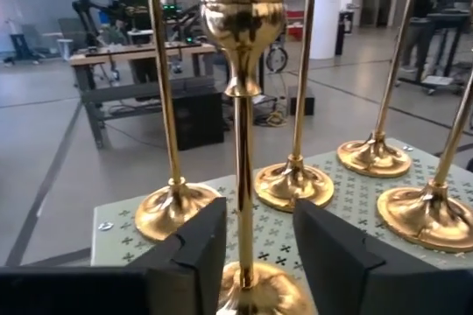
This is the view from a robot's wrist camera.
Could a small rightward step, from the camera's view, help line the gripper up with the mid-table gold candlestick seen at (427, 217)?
yes
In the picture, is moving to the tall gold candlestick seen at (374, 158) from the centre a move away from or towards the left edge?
away from
